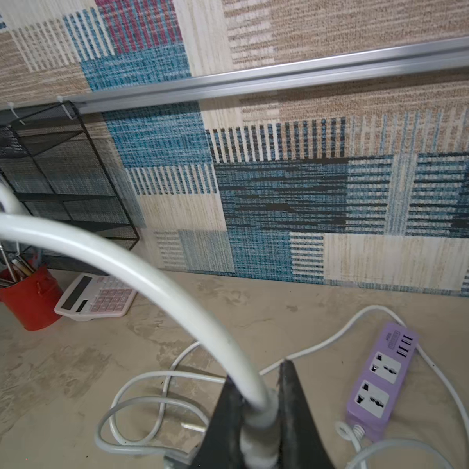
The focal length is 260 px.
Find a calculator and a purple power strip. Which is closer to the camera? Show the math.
Calculator: at (97, 297), depth ~ 59.5 cm
Purple power strip: at (371, 404), depth ~ 33.9 cm
Comparison: 33.9 < 59.5
Answer: purple power strip
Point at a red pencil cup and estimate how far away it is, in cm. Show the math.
Pixel: (29, 298)
Edges: (22, 280), (47, 326)
Apparent span = sqrt((47 - 22)**2 + (326 - 280)**2) = 52 px
Real span ~ 11.1 cm
Depth = focal length * real span / apparent span = 260 * 11.1 / 52 = 55.5 cm
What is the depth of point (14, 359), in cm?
51.7
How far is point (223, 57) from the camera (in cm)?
41.5
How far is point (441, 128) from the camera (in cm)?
38.4
